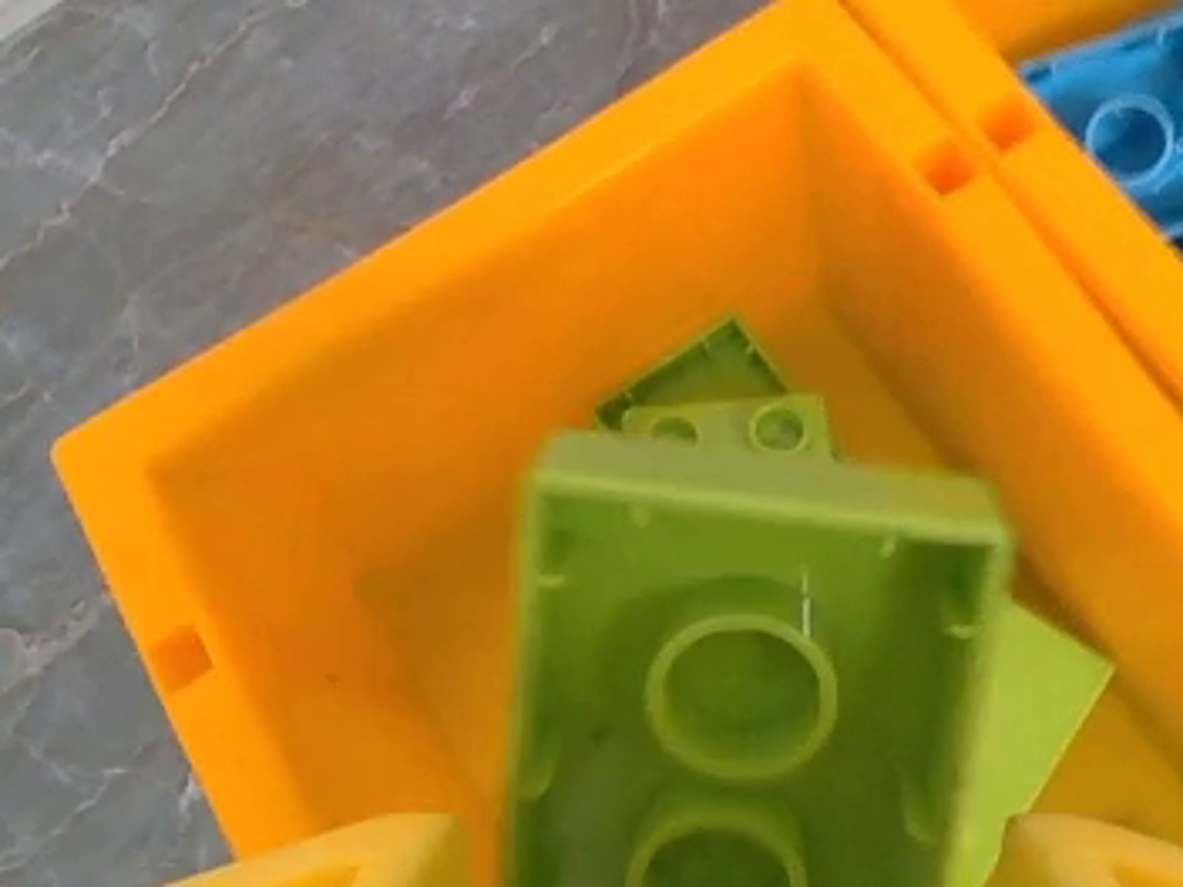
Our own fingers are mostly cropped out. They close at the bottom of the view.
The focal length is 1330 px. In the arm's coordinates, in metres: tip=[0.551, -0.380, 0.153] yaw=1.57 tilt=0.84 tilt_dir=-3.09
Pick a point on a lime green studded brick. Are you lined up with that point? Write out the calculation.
Lime green studded brick: at (737, 754)
Going straight down, the gripper lands at: (729, 875)
Error right in the picture ≈ 0.001 m
Error up in the picture ≈ 0.008 m
Picture right, in the arm's axes = (cos(yaw), sin(yaw)) = (cos(1.57), sin(1.57)) = (0.001, 1.000)
Picture up, in the arm's axes = (-sin(yaw), cos(yaw)) = (-1.000, 0.001)
Move = error right · picture right + error up · picture up = 0.001 · (0.001, 1.000) + 0.008 · (-1.000, 0.001) = (-0.008, 0.001) m
Goal = tip + move = (0.551, -0.380) + (-0.008, 0.001) = (0.543, -0.379) m
Distance to move = √((-0.008)² + 0.001²) = 0.008 m
Lined up (within 0.02 m)? 0.008 < 0.02, so yes
